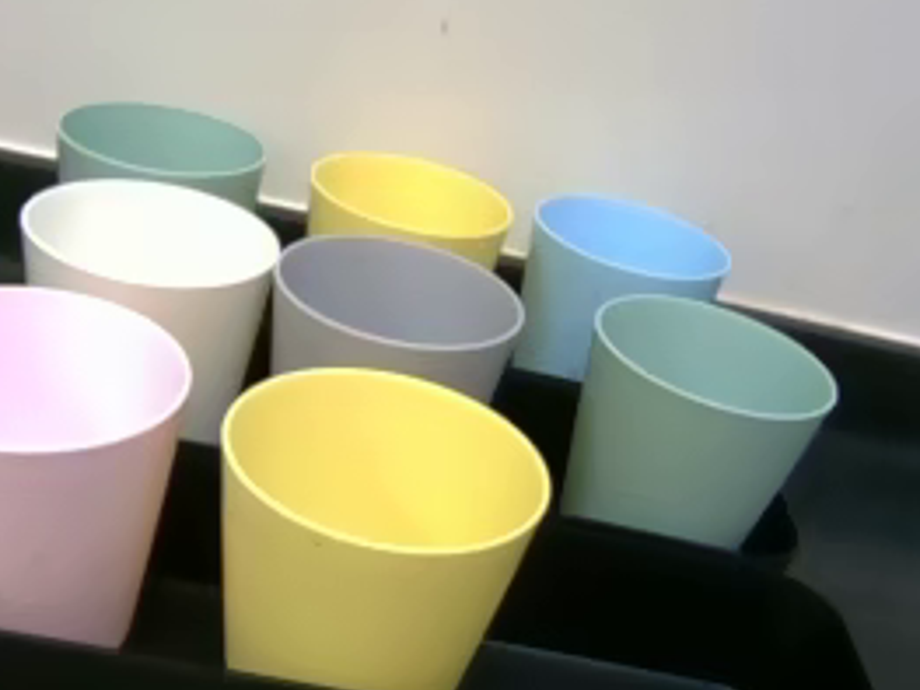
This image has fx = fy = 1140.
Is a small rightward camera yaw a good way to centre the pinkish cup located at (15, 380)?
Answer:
no
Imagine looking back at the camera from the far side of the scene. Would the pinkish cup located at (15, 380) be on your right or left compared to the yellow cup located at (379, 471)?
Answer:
right
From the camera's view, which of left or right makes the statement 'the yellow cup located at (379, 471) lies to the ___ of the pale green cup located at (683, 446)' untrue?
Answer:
right
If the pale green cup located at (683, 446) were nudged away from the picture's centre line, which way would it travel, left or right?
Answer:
right
